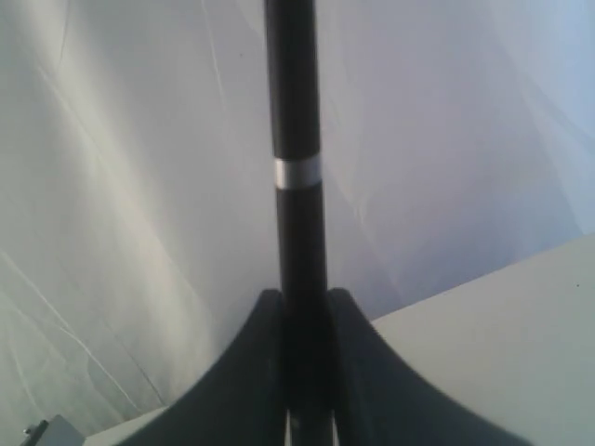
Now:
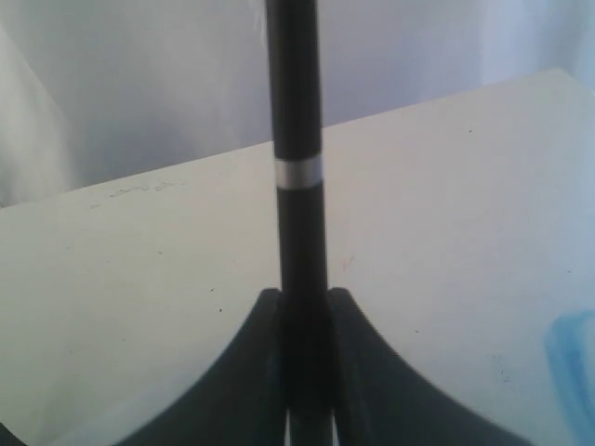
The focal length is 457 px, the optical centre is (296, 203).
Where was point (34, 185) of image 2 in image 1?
[190, 378]
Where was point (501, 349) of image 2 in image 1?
out of view
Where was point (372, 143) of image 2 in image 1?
[483, 309]
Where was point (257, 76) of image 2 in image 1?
[365, 258]
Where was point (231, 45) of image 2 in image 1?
[339, 238]
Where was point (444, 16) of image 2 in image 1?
[524, 182]
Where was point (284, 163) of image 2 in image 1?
moved
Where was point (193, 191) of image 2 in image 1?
hidden
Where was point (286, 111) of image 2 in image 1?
moved
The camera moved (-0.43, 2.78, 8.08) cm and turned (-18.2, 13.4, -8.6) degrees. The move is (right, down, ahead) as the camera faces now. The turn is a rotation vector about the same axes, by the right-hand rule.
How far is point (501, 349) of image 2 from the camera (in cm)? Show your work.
Same point in image 1: out of view, so can't triangulate
Estimated depth ≈ 28.4 cm
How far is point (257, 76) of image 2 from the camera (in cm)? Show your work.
Same point in image 1: (365, 258)
Lens distortion: small
Corrected for the turn = (365, 258) rotated by (18.2, -13.4, 8.6) degrees = (259, 113)
Disparity in y = 113 − 76 = 37 px
Pixels from centre = 113 − 203 = -90 px
Depth = (focal length × move down − pixels from centre × move ahead) / disparity = (457 × 2.78 − (-90) × 8.08) / 37 = (1270.46 − (-727.2)) / 37 = 1997.66 / 37 = 54.0 cm
